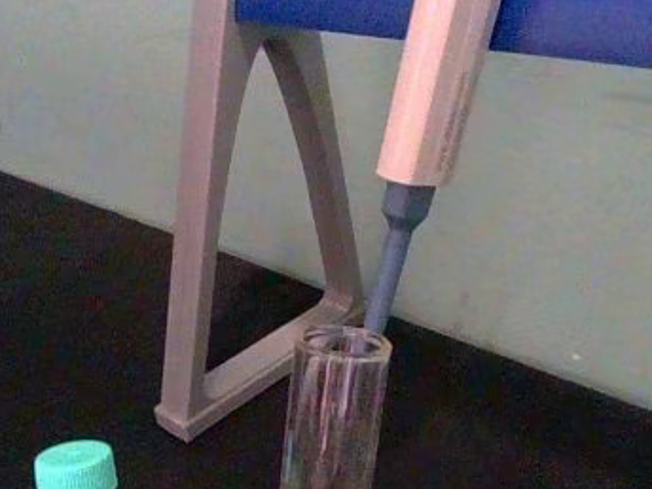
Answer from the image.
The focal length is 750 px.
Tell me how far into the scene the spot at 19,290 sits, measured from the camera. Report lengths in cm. 53.3
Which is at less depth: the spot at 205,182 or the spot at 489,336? spot at 205,182
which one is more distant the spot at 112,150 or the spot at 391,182 spot at 112,150
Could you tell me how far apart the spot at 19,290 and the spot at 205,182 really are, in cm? 25.8
